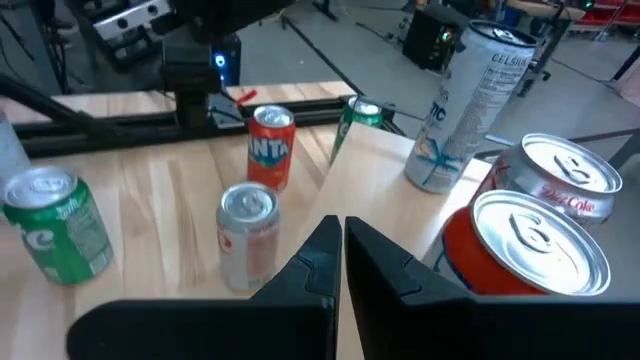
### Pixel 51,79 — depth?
128.7 cm

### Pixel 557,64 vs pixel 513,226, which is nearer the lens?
pixel 513,226

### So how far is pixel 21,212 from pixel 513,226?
36.3 cm

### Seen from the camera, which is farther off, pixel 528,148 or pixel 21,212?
pixel 21,212

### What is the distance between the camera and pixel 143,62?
21.6 cm

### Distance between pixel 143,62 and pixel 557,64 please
523.6 cm

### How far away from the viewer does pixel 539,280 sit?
11.9 cm

